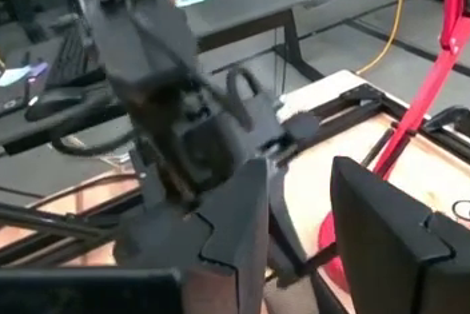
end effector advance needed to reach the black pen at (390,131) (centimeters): 36.8
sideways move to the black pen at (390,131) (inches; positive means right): 5.4
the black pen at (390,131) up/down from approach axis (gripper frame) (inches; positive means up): -6.2
